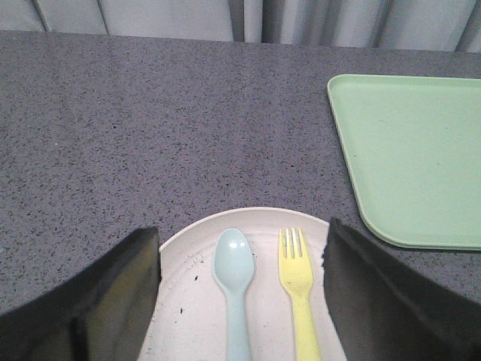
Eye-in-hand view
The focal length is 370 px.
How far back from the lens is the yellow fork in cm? roughly 28.8cm
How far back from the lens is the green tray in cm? roughly 40.8cm
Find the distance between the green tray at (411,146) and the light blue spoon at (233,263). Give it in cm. roughly 24.7cm
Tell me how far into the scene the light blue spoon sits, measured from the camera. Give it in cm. roughly 28.9cm
